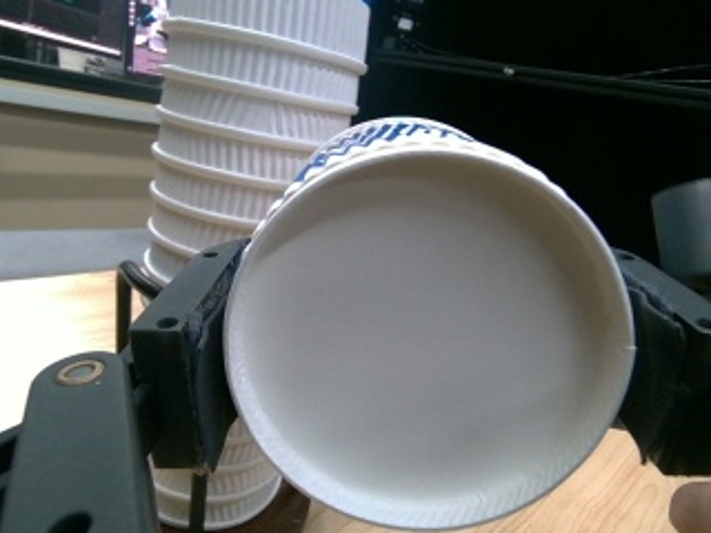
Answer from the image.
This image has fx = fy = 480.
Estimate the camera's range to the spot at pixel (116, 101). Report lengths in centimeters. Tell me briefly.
Looks like 140.7 centimeters.

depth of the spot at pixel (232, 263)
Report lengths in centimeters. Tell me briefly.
Depth: 9.5 centimeters.

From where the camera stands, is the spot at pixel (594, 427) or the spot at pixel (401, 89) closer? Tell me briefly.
the spot at pixel (594, 427)

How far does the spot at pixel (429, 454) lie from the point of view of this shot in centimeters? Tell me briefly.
Looks like 8.4 centimeters.

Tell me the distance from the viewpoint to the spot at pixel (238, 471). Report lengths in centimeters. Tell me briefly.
21.4 centimeters, roughly.

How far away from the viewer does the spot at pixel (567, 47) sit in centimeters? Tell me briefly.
Its depth is about 119.1 centimeters.

